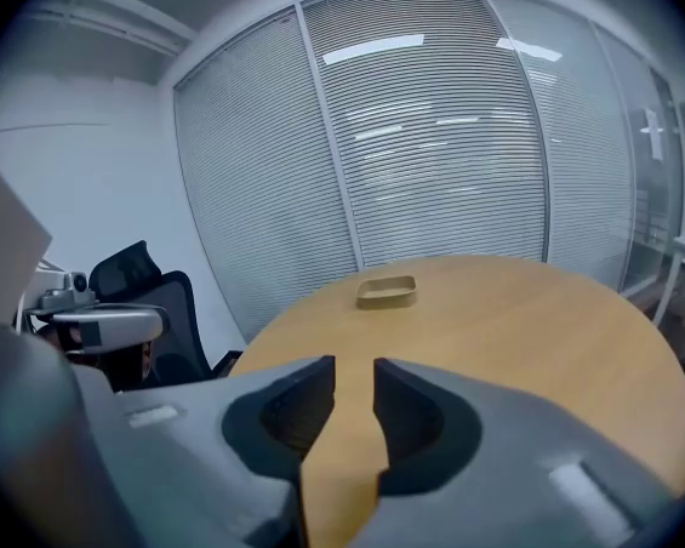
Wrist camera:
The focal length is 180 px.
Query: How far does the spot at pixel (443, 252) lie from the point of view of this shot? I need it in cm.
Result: 95.4 cm
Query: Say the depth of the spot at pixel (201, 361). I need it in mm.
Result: 598 mm
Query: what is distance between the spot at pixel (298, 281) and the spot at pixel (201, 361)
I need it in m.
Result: 0.732 m
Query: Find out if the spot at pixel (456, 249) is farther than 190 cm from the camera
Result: nope
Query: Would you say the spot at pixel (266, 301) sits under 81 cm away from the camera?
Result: nope
